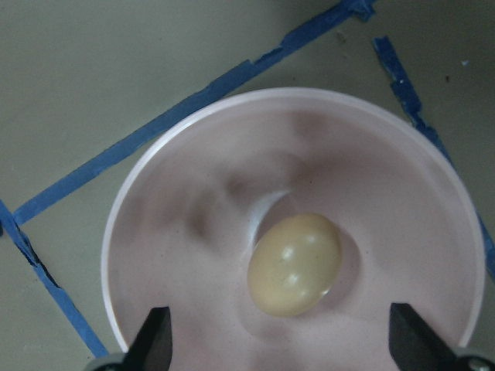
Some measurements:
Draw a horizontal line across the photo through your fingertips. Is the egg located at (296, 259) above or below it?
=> Above.
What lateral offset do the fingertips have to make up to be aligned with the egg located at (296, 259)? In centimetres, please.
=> Right: 1.0 centimetres.
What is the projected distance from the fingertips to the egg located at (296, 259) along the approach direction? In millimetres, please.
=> About 13 millimetres.
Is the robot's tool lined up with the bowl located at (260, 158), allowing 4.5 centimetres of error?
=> No.
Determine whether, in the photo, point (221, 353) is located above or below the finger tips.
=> Below.
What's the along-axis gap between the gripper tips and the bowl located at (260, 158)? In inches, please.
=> About 1.2 inches.
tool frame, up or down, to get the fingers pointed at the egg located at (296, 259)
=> Up.
